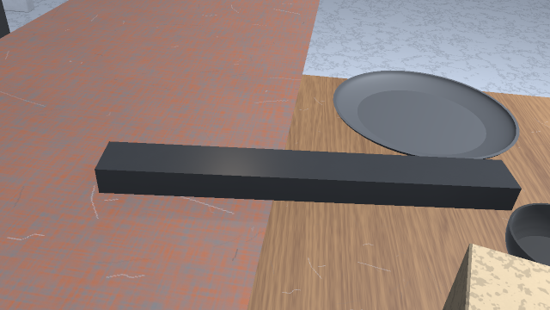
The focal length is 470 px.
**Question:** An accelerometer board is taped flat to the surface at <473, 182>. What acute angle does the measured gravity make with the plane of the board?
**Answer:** 88 deg

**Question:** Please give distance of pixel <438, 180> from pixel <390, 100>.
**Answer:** 123 mm

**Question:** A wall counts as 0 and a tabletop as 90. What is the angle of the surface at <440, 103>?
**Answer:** 90 deg

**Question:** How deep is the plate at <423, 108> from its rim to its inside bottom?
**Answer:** 9 mm

